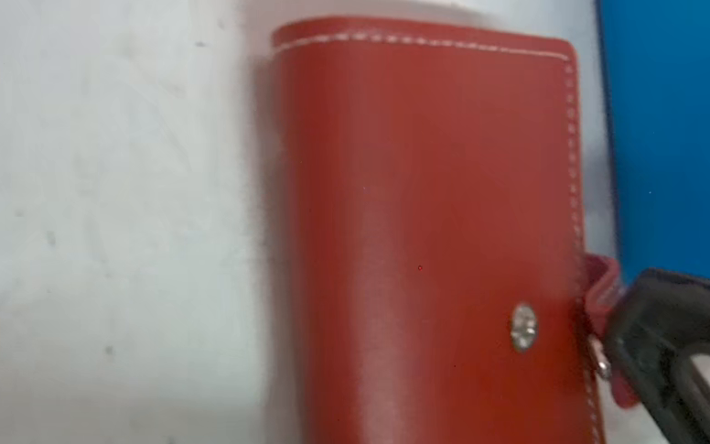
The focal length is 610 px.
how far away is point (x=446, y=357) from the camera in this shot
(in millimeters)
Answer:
103mm
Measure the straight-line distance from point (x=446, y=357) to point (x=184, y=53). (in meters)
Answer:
0.062m
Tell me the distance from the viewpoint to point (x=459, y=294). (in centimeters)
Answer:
10.5cm
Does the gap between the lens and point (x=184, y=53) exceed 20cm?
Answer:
no
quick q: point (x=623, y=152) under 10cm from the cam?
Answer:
no
